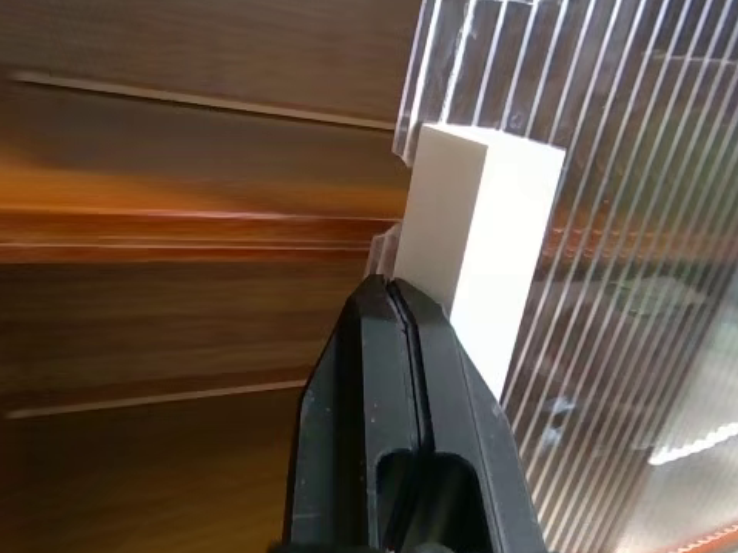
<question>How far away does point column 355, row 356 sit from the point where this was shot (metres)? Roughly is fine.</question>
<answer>0.08 metres.</answer>
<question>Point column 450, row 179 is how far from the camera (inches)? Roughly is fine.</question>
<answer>4 inches.</answer>
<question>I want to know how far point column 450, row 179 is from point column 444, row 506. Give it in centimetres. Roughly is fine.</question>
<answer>5 centimetres.</answer>
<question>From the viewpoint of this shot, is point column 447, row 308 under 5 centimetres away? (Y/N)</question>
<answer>N.</answer>
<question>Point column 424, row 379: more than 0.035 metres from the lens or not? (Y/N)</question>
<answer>Y.</answer>
